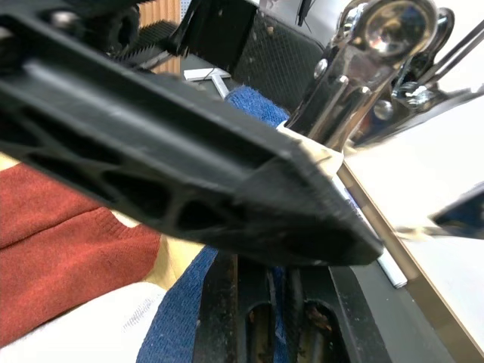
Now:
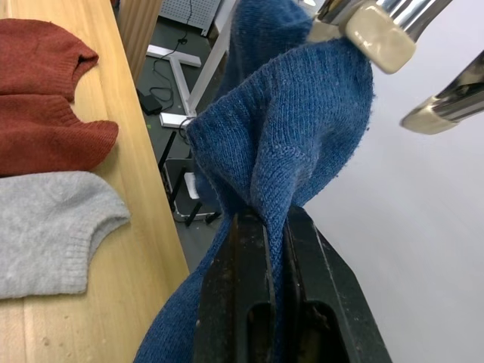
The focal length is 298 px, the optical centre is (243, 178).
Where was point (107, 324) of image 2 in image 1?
out of view
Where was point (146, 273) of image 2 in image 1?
out of view
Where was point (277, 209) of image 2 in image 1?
moved
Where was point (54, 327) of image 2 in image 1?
out of view
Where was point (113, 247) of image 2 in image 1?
hidden
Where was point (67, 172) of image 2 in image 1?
[123, 290]
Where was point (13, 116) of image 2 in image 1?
[70, 244]
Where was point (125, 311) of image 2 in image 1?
out of view
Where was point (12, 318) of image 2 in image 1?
out of view
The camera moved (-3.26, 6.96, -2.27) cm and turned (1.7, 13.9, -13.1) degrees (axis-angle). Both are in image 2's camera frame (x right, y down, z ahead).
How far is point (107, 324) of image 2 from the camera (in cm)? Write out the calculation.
Match in image 1: out of view, so can't triangulate
Estimated depth ≈ 18.7 cm
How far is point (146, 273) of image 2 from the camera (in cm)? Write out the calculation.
Match in image 1: out of view, so can't triangulate
Estimated depth ≈ 21.6 cm
